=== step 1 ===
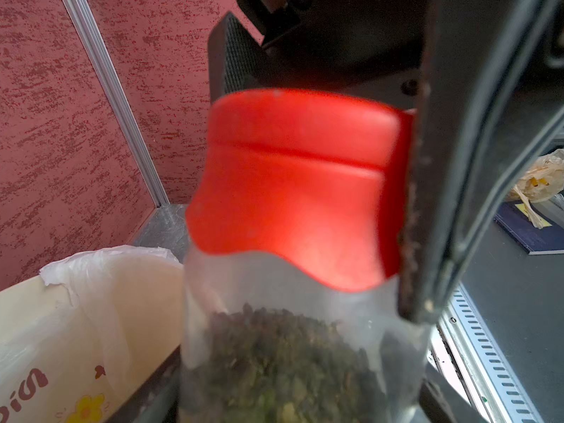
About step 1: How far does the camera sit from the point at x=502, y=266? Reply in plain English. The camera sees the point at x=502, y=266 at a depth of 539 mm.
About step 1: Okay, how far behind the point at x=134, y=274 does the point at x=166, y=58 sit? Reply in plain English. Subtracting the depth of the point at x=134, y=274 from that of the point at x=166, y=58 gives 391 mm.
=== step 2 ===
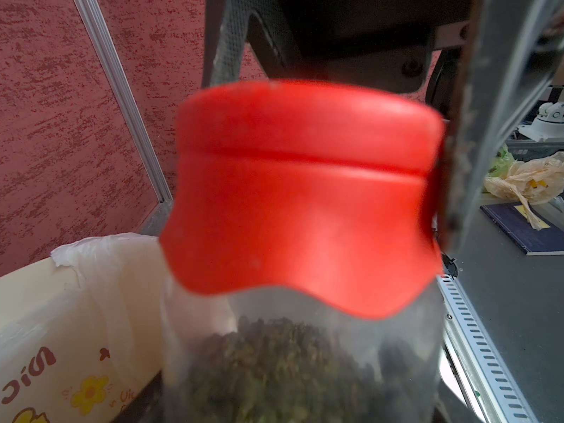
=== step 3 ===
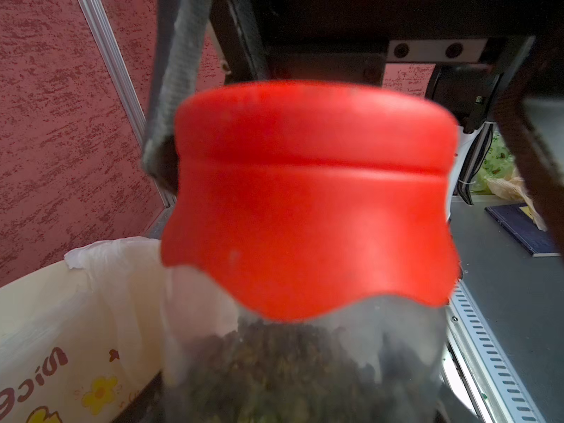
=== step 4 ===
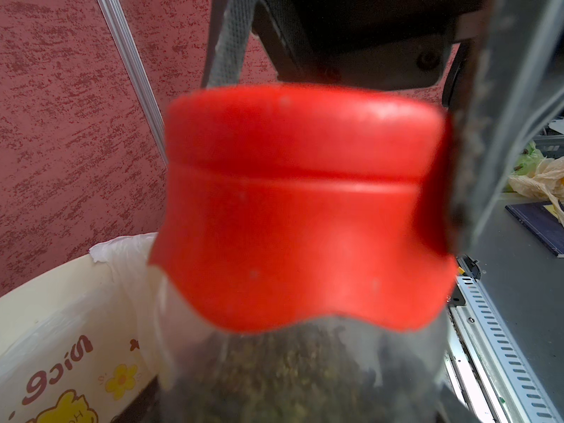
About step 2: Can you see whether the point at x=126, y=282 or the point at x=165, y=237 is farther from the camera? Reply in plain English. Of the two, the point at x=126, y=282 and the point at x=165, y=237, the farther is the point at x=126, y=282.
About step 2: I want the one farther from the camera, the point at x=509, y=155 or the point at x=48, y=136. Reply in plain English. As for the point at x=509, y=155 and the point at x=48, y=136, the farther away is the point at x=509, y=155.
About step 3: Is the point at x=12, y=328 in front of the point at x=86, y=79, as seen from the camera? yes
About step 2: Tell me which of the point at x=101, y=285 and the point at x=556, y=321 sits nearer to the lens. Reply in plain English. Between the point at x=556, y=321 and the point at x=101, y=285, the nearer to the camera turns out to be the point at x=101, y=285.
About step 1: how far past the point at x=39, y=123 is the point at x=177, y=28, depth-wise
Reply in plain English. The difference in camera distance, the point at x=177, y=28 minus the point at x=39, y=123, is 94 mm.
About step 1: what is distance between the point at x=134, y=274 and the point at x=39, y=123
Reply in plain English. The real-world distance between the point at x=134, y=274 and the point at x=39, y=123 is approximately 483 mm.
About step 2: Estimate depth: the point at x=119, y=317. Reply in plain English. The range from the camera to the point at x=119, y=317 is 275 mm.
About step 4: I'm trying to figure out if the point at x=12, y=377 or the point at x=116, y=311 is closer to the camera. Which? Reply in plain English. From the camera's viewpoint, the closer of the point at x=12, y=377 and the point at x=116, y=311 is the point at x=12, y=377.
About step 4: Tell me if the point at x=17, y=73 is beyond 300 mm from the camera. yes
